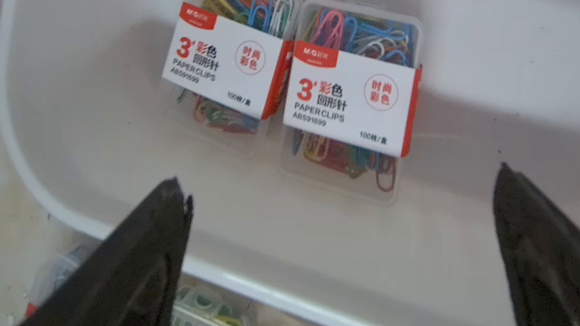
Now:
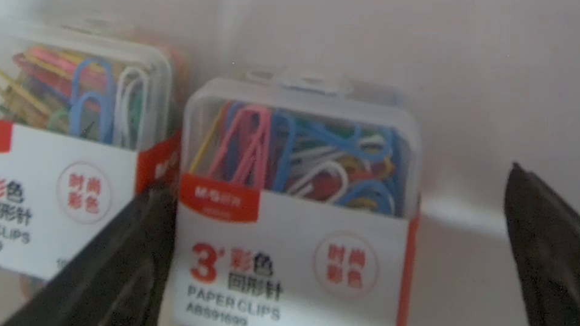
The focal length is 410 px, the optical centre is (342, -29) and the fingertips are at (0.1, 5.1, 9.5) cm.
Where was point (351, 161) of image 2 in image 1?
[386, 42]
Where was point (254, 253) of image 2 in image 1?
[333, 84]
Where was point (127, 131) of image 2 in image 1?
[278, 29]
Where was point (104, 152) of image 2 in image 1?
[264, 37]
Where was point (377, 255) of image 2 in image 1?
[398, 87]
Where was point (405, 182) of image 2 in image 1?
[412, 52]
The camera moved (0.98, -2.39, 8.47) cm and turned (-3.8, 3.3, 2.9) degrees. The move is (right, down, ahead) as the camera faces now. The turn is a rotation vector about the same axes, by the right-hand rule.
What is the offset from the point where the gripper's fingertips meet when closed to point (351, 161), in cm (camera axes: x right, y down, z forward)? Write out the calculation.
Same point in image 1: (386, 42)
Lens distortion: small
With the camera's turn undone = (386, 42) rotated by (3.8, -3.3, -2.9) degrees = (365, 12)
Parallax in y = 12 - 161 = -149 px
Pixels from centre = 12 - (-29) = 41 px
Depth = (focal length × move down - pixels from centre × move ahead) / parallax = (410 × (-2.39) - 41 × 8.47) / (-149) = (-979.9 - 347.27) / (-149) = -1327.17 / (-149) = 8.9 cm
Right of the camera ≈ 0.2 cm
Down from the camera ≈ 3.9 cm
Offset = (right, down, depth) - fingertips = (0.2, 3.9, 8.9) - (0.1, 5.1, 9.5) = (0.1, -1.2, -0.6) cm
Would the fingertips close on that exact spot? maybe
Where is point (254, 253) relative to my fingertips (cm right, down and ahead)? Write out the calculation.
Same point in image 1: (333, 84)
Lens distortion: small
With the camera's turn undone = (333, 84) rotated by (3.8, -3.3, -2.9) degrees = (315, 56)
Parallax in y = 56 - 253 = -197 px
Pixels from centre = 56 - (-29) = 85 px
Depth = (focal length × move down - pixels from centre × move ahead) / parallax = (410 × (-2.39) - 85 × 8.47) / (-197) = (-979.9 - 719.95) / (-197) = -1699.85 / (-197) = 8.6 cm
Right of the camera ≈ -1.9 cm
Down from the camera ≈ 5.6 cm
Offset = (right, down, depth) - fingertips = (-1.9, 5.6, 8.6) - (0.1, 5.1, 9.5) = (-2.0, 0.5, -0.9) cm
Would the fingertips close on that exact spot? yes
